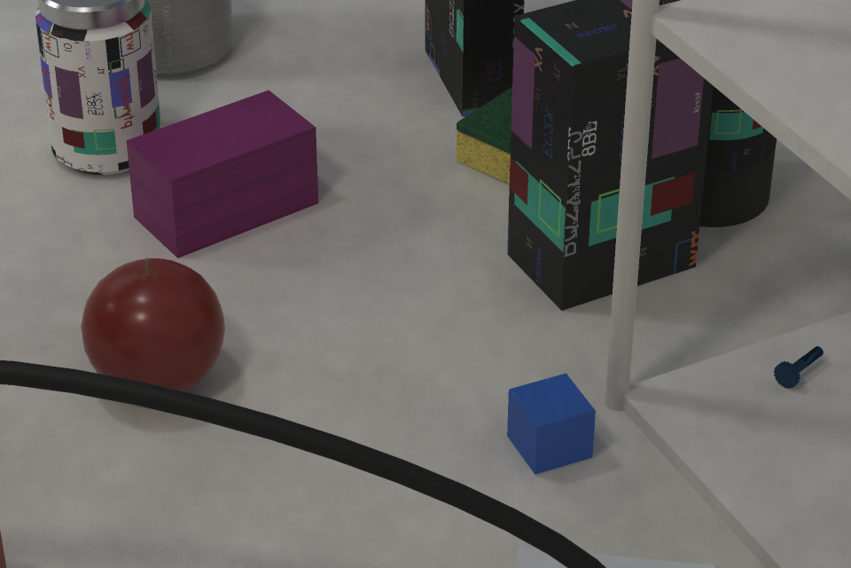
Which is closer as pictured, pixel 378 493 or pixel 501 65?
pixel 378 493

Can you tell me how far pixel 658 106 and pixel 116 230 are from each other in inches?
13.35

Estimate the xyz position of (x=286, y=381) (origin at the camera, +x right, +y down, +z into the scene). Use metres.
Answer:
(-0.076, 0.053, 1.126)

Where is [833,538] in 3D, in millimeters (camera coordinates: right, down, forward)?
(200, 124, 1013)

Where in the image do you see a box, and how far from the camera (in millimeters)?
[587,152], 1120 millimeters

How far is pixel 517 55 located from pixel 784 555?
0.315 meters

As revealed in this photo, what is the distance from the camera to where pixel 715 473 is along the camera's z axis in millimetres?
1051

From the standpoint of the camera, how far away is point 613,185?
45.01 inches

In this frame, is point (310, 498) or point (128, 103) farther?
point (128, 103)

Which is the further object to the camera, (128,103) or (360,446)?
(128,103)

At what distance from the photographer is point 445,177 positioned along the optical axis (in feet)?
4.230

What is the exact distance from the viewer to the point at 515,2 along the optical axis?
4.286 feet

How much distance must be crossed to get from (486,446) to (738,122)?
26.3cm

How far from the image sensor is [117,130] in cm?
126.7

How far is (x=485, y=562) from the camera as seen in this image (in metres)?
1.013

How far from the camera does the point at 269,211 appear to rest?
124.4 centimetres

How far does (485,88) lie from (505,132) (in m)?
0.071

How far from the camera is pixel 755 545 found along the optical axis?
1013mm
